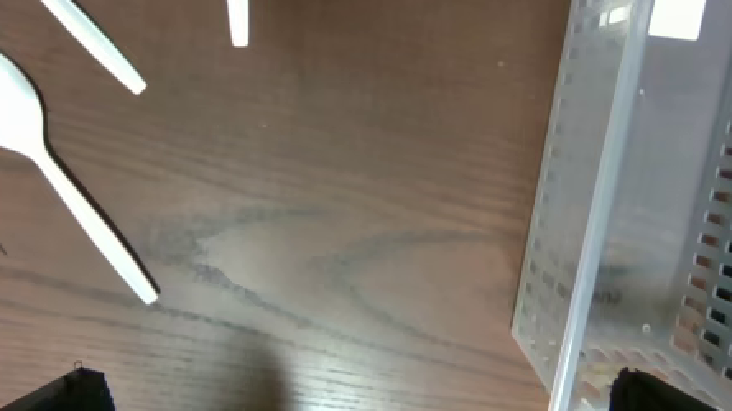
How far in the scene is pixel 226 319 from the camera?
31.4 centimetres

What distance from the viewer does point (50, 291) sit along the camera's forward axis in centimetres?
29.9

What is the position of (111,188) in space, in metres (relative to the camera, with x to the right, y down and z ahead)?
(-0.141, -0.010, 0.292)

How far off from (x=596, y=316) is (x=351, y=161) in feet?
0.606

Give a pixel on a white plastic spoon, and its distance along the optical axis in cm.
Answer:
[46, 168], 28.5 cm

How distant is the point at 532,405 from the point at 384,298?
0.413ft

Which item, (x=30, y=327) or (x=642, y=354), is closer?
(x=30, y=327)

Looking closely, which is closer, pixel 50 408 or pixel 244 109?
pixel 50 408

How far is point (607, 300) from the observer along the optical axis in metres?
0.339

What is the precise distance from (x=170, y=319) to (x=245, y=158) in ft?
0.346

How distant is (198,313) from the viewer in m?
0.311

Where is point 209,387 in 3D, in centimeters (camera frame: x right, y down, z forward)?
(-9.5, 11.1, 32.1)

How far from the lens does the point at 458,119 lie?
308 millimetres

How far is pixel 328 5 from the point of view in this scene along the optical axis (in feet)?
0.944

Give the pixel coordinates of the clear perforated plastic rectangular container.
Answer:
[680, 194]

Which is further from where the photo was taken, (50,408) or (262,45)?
(262,45)

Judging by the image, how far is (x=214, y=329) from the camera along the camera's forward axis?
314 millimetres

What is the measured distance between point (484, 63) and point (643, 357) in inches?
8.18

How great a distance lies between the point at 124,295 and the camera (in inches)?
11.97
